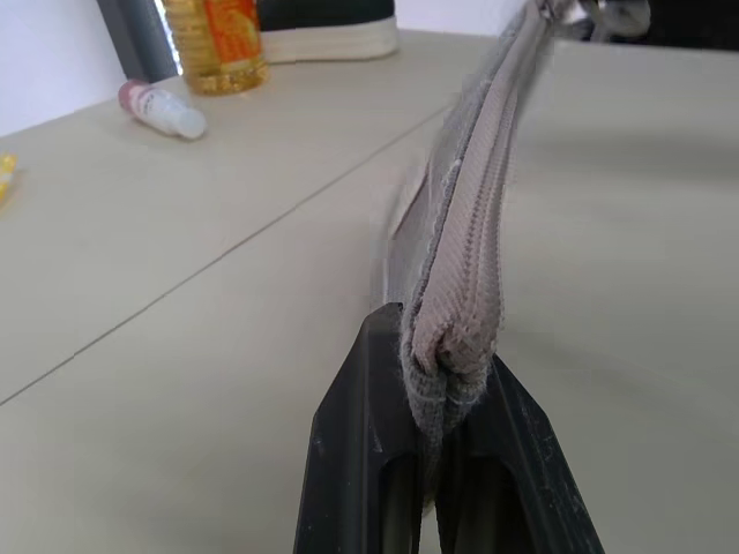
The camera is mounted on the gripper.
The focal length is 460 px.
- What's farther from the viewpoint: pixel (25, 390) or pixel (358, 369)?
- pixel (25, 390)
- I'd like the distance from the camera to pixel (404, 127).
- 15.5 in
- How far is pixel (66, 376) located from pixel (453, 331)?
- 8.4 in
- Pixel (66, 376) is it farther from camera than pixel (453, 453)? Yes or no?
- yes
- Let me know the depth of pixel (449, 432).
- 2.5 in
